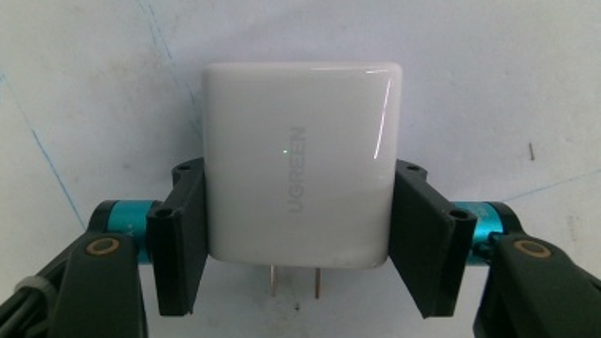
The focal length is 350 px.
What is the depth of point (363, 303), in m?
0.116
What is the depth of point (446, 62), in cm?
9.7
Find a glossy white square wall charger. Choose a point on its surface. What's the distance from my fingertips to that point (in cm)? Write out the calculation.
Where the fingertips would meet: at (294, 203), depth ≈ 11.4 cm
Glossy white square wall charger: at (300, 118), depth ≈ 7.0 cm
Ahead = object depth - fingertip depth = 7.0 - 11.4 = -4.4 cm
Right of the fingertips ≈ -0.2 cm
Down from the fingertips ≈ -2.0 cm
Straight-line distance = √(ahead² + right² + down²) = √((-4.4)² + (-0.2)² + (-2.0)²) = 4.8 cm
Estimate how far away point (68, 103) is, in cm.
11.0
